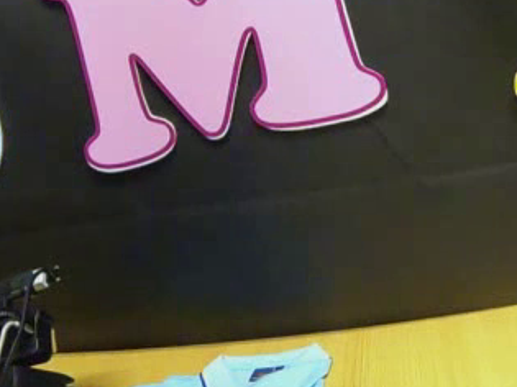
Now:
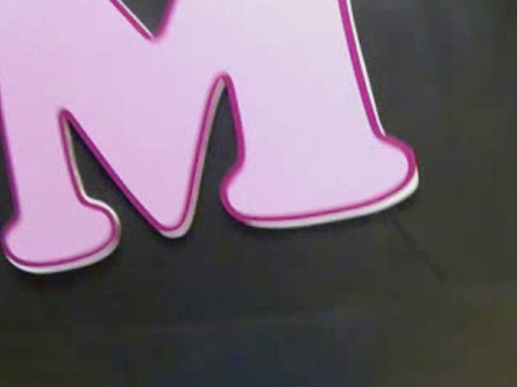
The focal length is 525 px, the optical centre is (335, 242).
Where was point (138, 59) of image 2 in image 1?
[188, 19]
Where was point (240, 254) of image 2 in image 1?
[262, 151]
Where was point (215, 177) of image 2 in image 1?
[246, 98]
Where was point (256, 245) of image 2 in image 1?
[274, 143]
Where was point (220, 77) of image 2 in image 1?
[248, 30]
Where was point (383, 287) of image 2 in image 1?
[365, 175]
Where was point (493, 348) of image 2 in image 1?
[448, 223]
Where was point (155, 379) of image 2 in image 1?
[196, 252]
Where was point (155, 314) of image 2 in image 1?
[199, 199]
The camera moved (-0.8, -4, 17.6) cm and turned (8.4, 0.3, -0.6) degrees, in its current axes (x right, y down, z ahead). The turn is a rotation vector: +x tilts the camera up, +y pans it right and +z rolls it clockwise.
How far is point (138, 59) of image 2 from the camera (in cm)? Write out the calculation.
Same point in image 1: (188, 19)
Lens distortion: too large to triangulate
Depth by eye ≈ 36.0 cm
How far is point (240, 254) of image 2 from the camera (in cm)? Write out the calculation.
Same point in image 1: (262, 151)
Lens distortion: too large to triangulate
Depth by eye ≈ 41.8 cm
